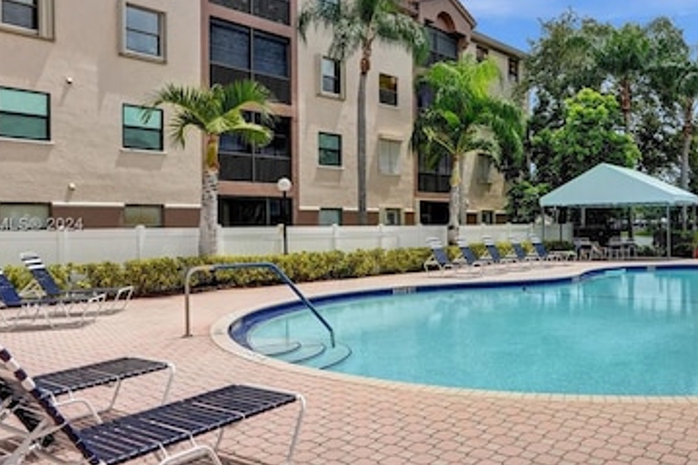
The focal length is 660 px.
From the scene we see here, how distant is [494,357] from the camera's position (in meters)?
9.81

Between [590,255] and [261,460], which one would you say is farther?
[590,255]

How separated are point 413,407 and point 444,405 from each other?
28 cm

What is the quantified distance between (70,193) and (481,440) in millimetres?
16445

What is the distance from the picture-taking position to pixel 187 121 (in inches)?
651

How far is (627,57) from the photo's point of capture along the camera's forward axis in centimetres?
2876

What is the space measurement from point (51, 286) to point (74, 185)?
6666 mm

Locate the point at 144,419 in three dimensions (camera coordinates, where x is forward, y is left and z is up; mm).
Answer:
(4373, 1230, -1155)

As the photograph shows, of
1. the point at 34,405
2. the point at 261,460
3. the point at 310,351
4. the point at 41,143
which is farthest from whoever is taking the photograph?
the point at 41,143

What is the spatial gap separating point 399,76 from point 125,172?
13.1 meters

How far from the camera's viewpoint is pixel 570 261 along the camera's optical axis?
23645 millimetres

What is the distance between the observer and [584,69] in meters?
31.1

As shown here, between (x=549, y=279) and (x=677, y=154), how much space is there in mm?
20461

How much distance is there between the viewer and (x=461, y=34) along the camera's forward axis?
102ft

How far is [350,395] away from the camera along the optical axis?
21.0 feet

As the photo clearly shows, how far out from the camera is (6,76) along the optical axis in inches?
709

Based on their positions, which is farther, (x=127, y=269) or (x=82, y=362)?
(x=127, y=269)

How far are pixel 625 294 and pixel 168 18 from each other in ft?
51.3

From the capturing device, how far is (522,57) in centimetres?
3531

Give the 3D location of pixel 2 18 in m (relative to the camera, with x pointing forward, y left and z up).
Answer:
(18.04, 8.43, 5.33)

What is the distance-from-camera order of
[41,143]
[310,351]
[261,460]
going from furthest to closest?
[41,143] → [310,351] → [261,460]

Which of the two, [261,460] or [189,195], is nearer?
[261,460]

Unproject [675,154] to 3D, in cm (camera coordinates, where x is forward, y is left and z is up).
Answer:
(3327, -1756, 419)
